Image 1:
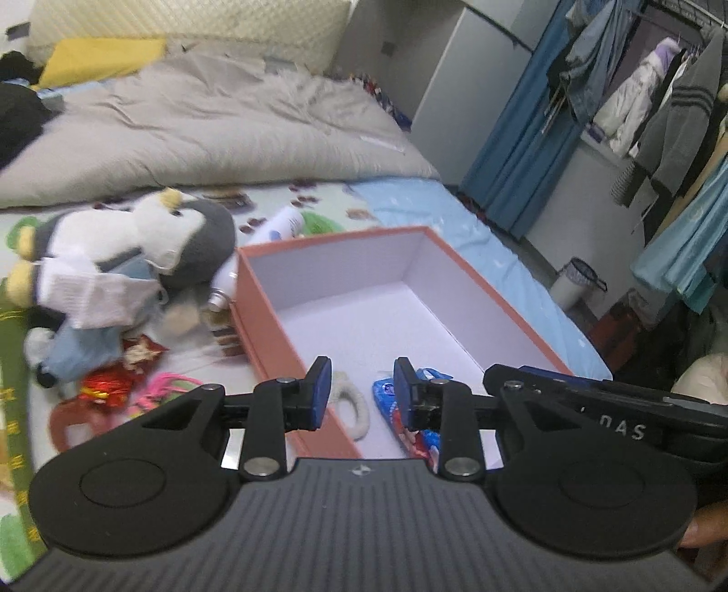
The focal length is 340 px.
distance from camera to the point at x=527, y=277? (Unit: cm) 79.2 cm.
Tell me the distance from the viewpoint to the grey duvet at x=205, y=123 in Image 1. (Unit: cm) 62.8 cm.
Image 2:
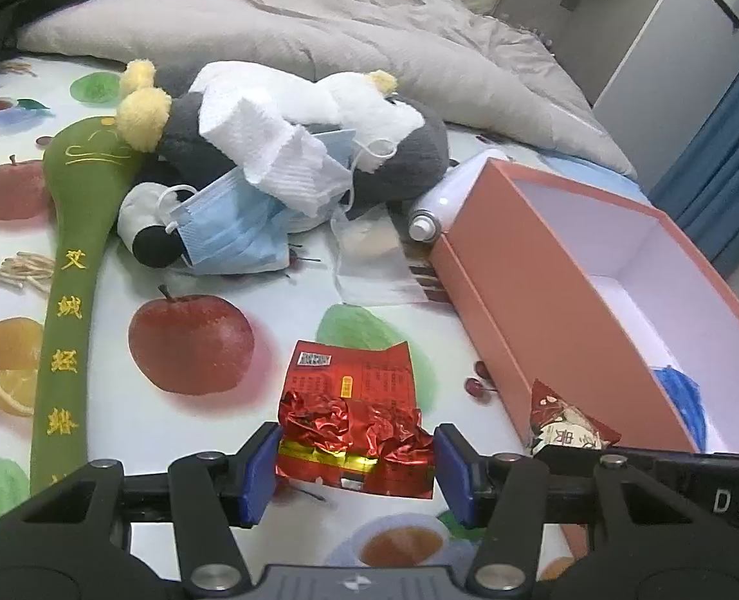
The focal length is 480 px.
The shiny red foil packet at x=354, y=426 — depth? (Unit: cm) 15.7 cm.
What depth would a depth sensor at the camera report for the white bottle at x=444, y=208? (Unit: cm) 44.8 cm.
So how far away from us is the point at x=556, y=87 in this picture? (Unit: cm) 114.4 cm.
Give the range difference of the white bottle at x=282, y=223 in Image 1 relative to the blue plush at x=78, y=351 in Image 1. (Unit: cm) 26.9 cm.
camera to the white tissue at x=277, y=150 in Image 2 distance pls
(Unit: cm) 31.2 cm.
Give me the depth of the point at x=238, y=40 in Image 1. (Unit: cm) 135.9 cm.
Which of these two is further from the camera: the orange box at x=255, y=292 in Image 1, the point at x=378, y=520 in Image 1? The orange box at x=255, y=292 in Image 1.
